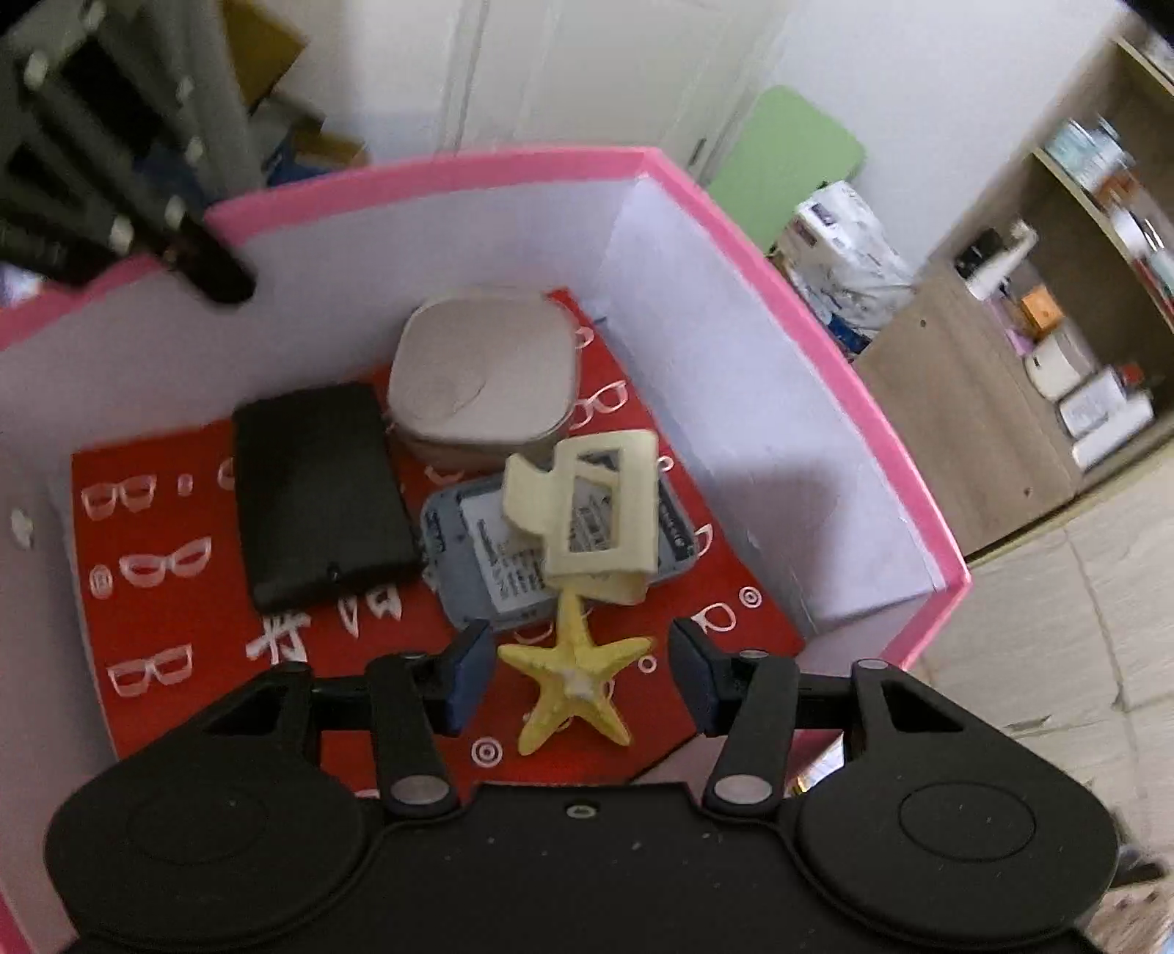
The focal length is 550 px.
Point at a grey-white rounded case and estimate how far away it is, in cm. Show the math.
Location: (483, 375)
Opposite edges: (388, 383), (578, 380)
Span in the image = √((578 − 388)² + (383 − 380)²) = 190 px
Actual span ≈ 7.5 cm
Distance = focal length × actual span ÷ span in the image = 550 × 7.5 ÷ 190 = 21.7 cm
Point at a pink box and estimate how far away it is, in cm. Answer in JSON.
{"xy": [439, 177], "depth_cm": 15.9}
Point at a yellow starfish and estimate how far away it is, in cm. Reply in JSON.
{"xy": [571, 676], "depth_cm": 17.0}
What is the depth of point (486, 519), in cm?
20.1
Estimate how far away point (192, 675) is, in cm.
14.4
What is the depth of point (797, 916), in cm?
3.8
